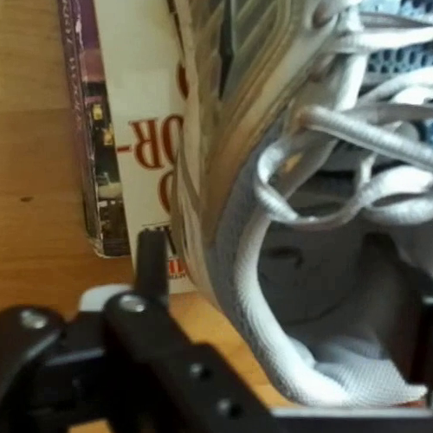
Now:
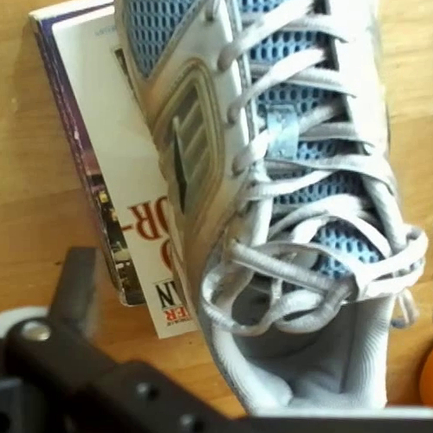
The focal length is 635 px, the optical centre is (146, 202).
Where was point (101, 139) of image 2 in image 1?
[111, 33]
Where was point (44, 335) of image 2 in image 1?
on the gripper
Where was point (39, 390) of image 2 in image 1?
on the gripper
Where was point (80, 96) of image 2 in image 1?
out of view
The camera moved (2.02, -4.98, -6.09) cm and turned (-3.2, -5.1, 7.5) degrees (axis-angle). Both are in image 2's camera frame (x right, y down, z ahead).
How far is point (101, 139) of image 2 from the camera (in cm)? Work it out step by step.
In image 1: (111, 33)
Lens distortion: small
Corrected for the turn = (111, 33) rotated by (3.2, 5.1, -7.5) degrees = (143, -3)
Parallax in y = -3 − 139 = -142 px
Pixels from centre = -3 − 202 = -205 px
Depth = (focal length × move down − pixels from centre × move ahead) / parallax = (635 × (-4.98) − (-205) × (-6.09)) / (-142) = (-3162.3 − 1248.45) / (-142) = -4410.75 / (-142) = 31.1 cm
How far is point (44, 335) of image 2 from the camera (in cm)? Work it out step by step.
In image 1: it moves with the camera, so can't triangulate
Depth ≈ 11.3 cm
